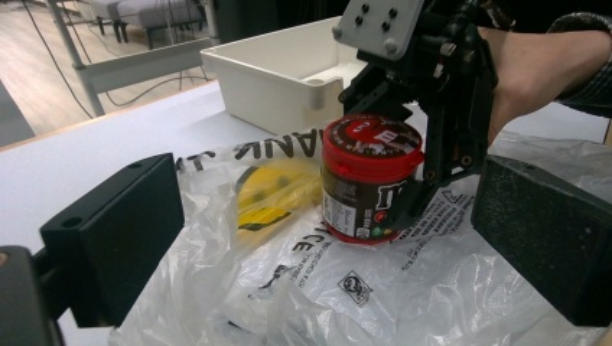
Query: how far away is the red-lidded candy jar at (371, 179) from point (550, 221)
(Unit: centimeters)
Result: 12.5 centimetres.
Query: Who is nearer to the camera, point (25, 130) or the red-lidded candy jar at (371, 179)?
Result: The red-lidded candy jar at (371, 179).
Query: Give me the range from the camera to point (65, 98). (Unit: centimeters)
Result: 201.6 centimetres.
